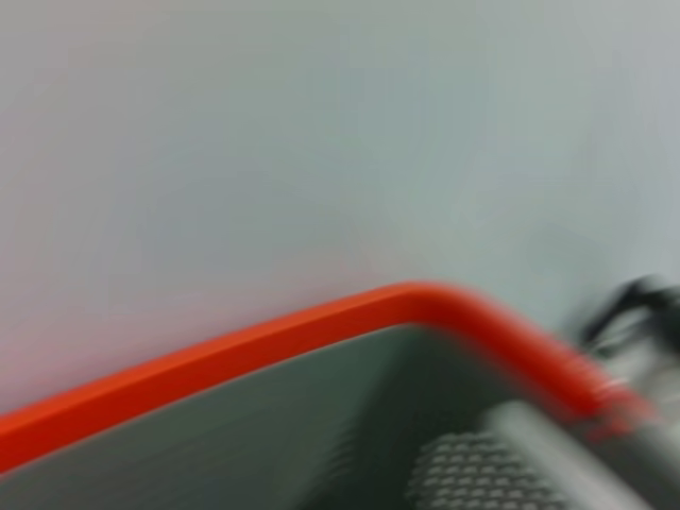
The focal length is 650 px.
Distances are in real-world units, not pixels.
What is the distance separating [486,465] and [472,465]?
0.010 metres

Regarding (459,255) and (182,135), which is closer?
(182,135)

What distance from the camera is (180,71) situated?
26.0cm

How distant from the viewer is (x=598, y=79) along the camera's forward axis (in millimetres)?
430

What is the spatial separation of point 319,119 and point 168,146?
7.6 cm

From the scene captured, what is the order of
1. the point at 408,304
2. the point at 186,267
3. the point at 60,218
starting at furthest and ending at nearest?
the point at 408,304, the point at 186,267, the point at 60,218

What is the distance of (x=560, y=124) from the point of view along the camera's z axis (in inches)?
16.94

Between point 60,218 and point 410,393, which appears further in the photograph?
point 410,393

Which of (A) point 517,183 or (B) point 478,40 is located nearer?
(B) point 478,40

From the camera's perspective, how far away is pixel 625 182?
0.531m

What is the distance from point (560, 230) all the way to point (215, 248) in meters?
0.301

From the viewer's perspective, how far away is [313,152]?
1.050 ft

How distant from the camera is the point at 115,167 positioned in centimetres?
26.6

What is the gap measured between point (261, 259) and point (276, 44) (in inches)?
4.37

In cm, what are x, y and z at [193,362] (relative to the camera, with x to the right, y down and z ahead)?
(-6.6, 4.9, 30.6)

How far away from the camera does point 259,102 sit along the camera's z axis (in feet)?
0.946

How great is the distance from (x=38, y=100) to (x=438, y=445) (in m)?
0.281

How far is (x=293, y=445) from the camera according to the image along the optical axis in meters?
0.386

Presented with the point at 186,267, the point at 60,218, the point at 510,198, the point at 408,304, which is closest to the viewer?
the point at 60,218

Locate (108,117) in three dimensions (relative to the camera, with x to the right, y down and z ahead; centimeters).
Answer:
(-8.7, -5.5, 25.4)

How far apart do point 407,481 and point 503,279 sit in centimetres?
17.1

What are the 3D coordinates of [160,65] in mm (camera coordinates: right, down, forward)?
(-67, -76, 254)

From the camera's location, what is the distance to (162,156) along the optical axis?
275mm
